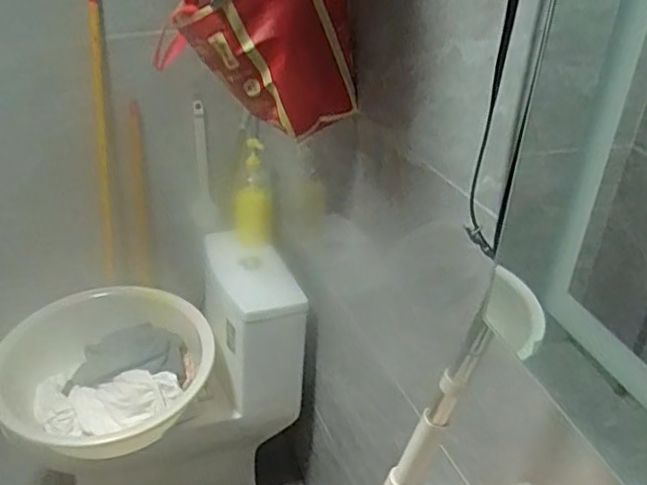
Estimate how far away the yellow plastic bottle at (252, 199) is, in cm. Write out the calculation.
Edges: (253, 137), (252, 248)
True size ≈ 27.9 cm
Size in pixels = √((253 - 252)² + (248 - 137)²) = 111 px
Focal length ≈ 640 px
Distance = focal length × true size / size in pixels = 640 × 27.9 / 111 = 160.9 cm
